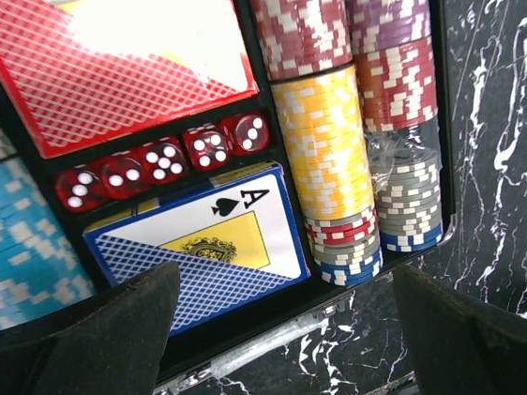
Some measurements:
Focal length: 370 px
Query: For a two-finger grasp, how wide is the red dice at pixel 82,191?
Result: 1.7 centimetres
